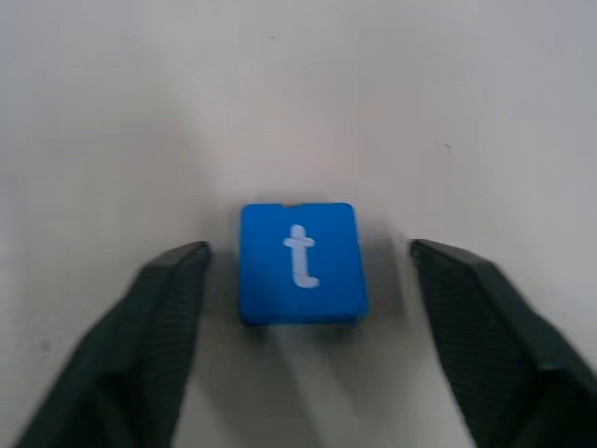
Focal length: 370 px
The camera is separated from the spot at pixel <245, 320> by 3.4 in.
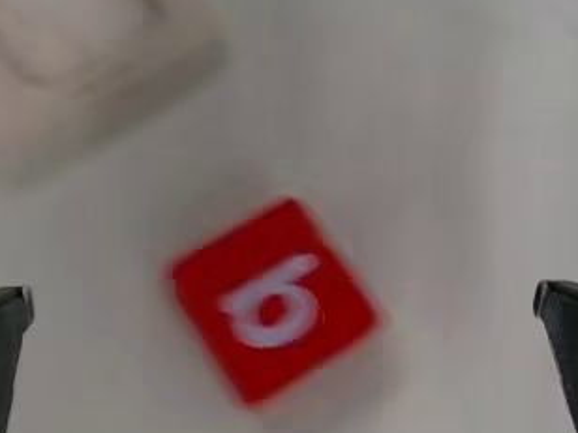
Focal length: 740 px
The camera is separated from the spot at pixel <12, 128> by 7.1 in.
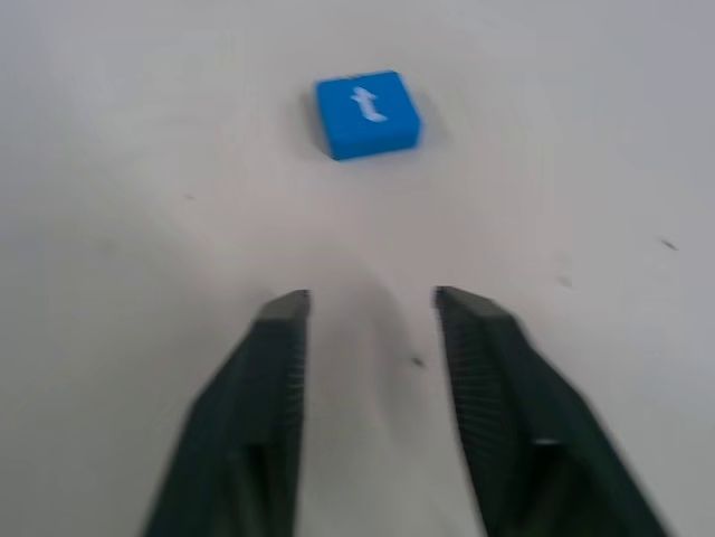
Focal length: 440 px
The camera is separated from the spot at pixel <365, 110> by 5.6 in.
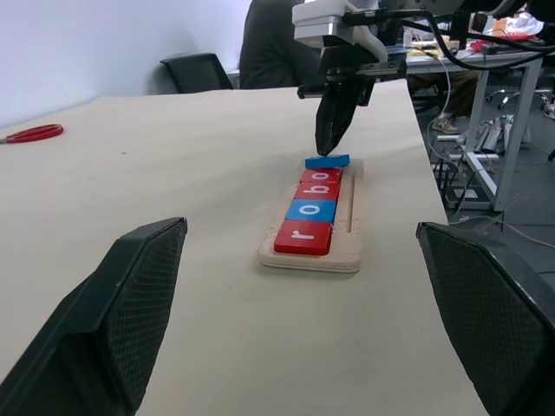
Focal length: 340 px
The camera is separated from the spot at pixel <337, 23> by 10.0 in.
